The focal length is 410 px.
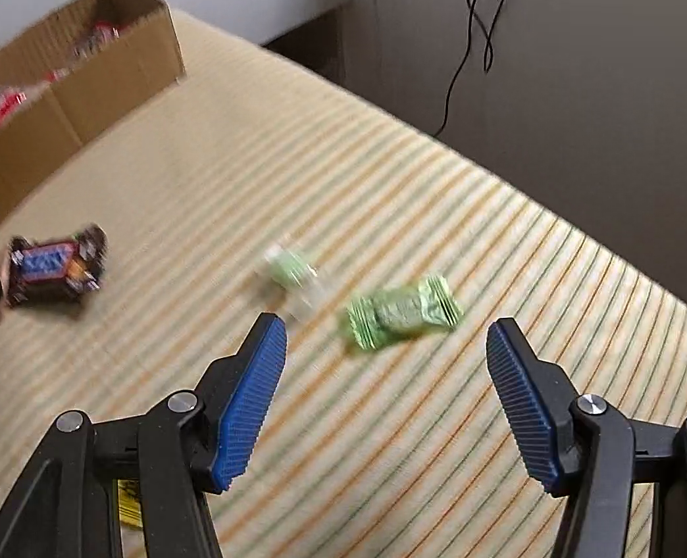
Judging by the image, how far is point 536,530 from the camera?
0.13 metres

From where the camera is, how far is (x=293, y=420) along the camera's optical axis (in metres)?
0.16

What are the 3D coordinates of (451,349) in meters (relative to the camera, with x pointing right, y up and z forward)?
(0.046, -0.031, 0.168)

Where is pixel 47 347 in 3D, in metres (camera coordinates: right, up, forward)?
(-0.159, -0.043, 0.174)

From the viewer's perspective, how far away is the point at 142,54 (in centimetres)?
22.6

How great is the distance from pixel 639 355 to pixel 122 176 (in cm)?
30.6

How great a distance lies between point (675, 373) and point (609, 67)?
14.60 inches

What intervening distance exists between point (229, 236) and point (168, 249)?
34 millimetres

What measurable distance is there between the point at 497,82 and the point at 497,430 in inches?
18.95

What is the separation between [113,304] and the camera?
18.5 centimetres

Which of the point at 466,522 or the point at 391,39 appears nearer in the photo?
the point at 466,522

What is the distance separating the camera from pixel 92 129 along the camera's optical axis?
0.23 metres

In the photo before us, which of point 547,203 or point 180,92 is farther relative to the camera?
point 547,203

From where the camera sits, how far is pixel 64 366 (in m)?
0.17

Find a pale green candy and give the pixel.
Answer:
(291, 268)

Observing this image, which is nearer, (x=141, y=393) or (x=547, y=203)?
(x=141, y=393)

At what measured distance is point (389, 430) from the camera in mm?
155

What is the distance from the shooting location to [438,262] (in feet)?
0.61
